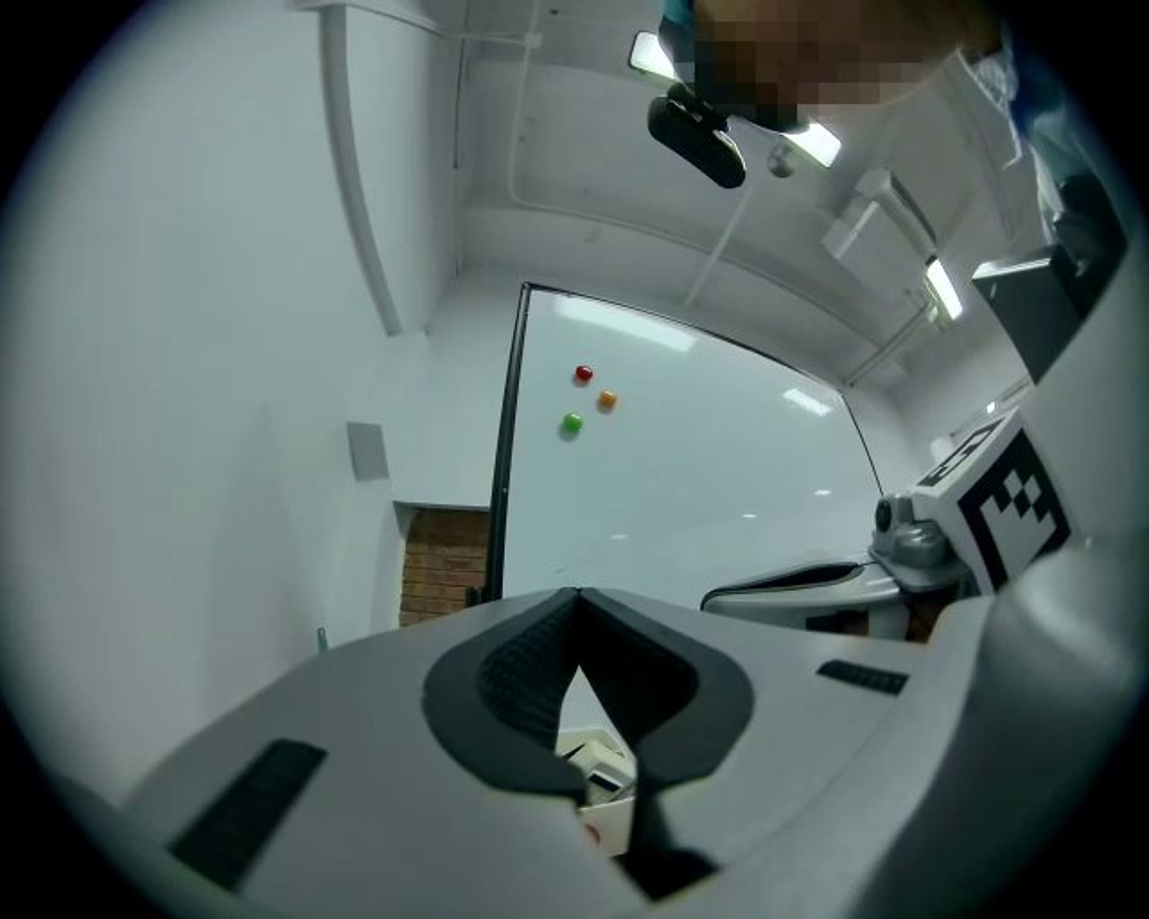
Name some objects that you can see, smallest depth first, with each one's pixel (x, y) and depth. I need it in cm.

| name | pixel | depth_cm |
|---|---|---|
| whiteboard | [654, 456] | 39.9 |
| fluorescent ceiling light | [622, 320] | 52.7 |

